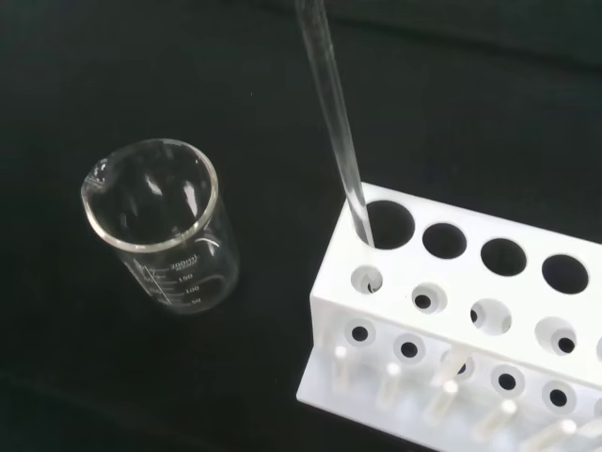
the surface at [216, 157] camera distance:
42 centimeters
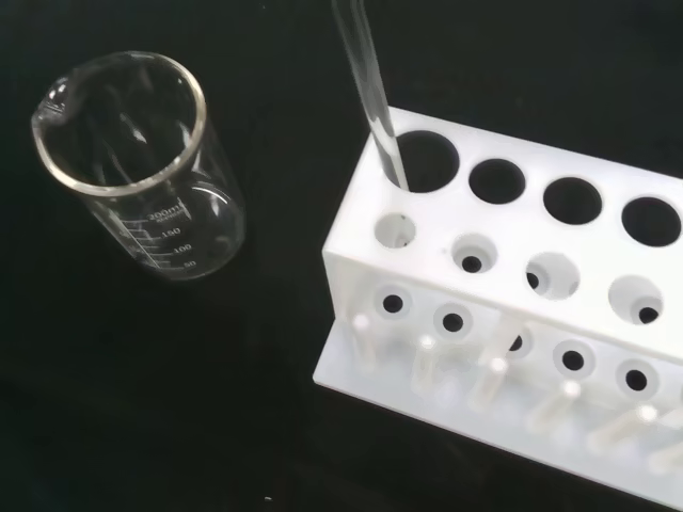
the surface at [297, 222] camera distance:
35 centimeters
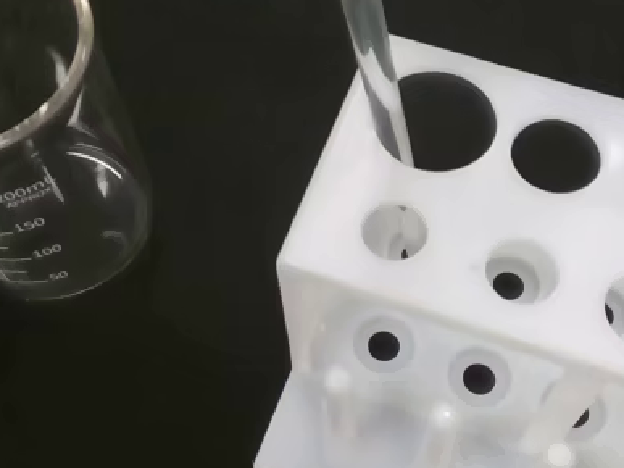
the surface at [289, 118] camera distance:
35 centimeters
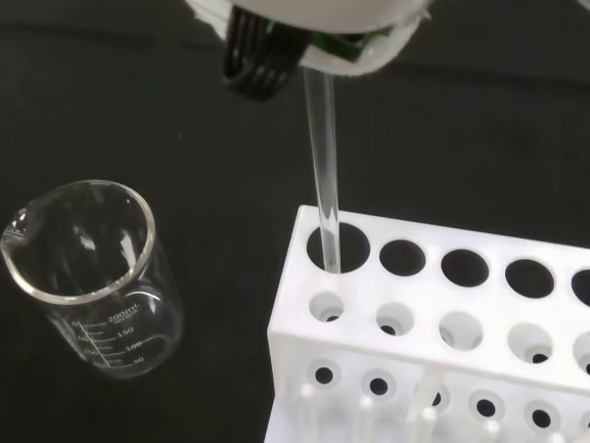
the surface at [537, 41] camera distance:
51 centimeters
